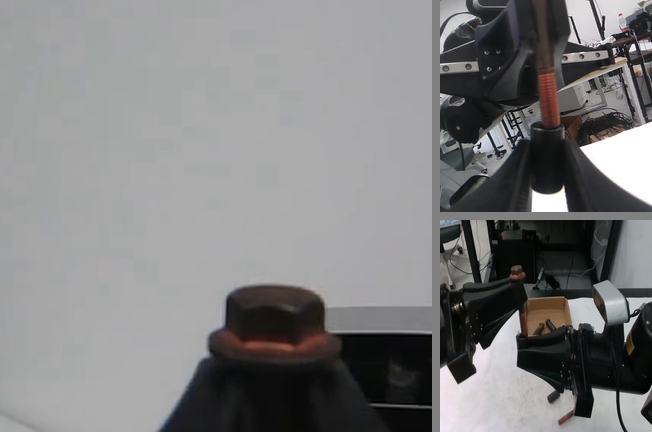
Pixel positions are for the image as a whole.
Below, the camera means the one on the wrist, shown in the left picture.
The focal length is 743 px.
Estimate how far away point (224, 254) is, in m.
0.712
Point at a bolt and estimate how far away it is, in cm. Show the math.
Position in the image: (274, 322)
Opposite edges: (225, 314), (323, 314)
Apparent size = 323 − 225 = 98 px
Actual size ≈ 1.5 cm
Depth = focal length × actual size ÷ apparent size = 743 × 1.5 ÷ 98 = 11.4 cm
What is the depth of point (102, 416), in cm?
81.4
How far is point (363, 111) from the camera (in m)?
0.637
